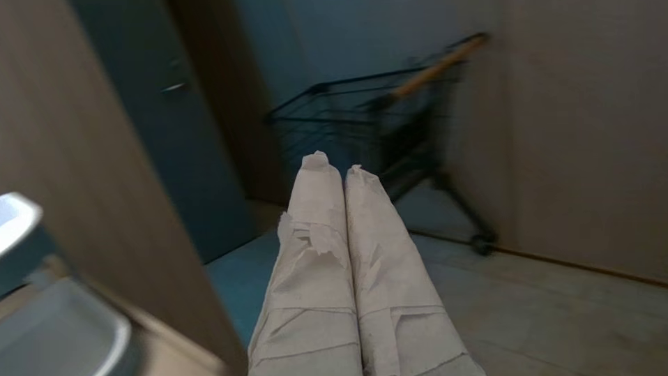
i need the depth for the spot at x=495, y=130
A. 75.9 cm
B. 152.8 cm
B. 152.8 cm
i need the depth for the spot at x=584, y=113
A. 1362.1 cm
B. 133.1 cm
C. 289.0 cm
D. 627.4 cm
B. 133.1 cm
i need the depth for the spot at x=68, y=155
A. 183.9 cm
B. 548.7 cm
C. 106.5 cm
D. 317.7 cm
C. 106.5 cm
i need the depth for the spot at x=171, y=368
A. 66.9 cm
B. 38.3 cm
A. 66.9 cm
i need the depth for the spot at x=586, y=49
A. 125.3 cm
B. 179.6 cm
A. 125.3 cm
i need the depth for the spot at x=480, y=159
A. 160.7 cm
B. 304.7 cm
A. 160.7 cm
